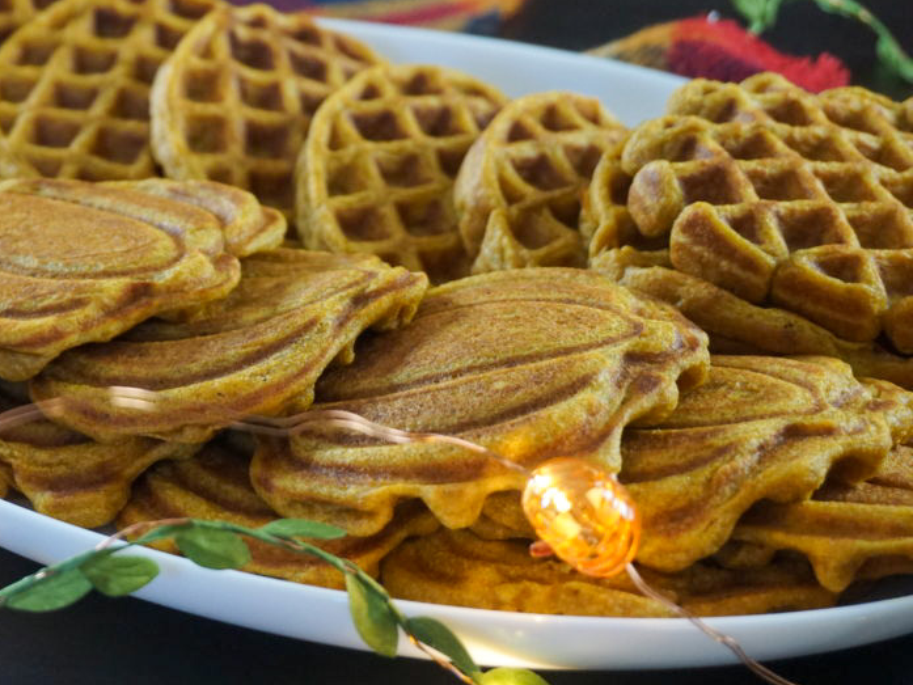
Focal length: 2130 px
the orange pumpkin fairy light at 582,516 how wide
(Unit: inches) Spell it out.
One inch.
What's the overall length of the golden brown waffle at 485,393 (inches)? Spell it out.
Four inches.
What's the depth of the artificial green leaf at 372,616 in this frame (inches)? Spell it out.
Seventeen inches.
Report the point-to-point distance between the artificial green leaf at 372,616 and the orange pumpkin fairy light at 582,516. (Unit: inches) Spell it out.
Two inches.
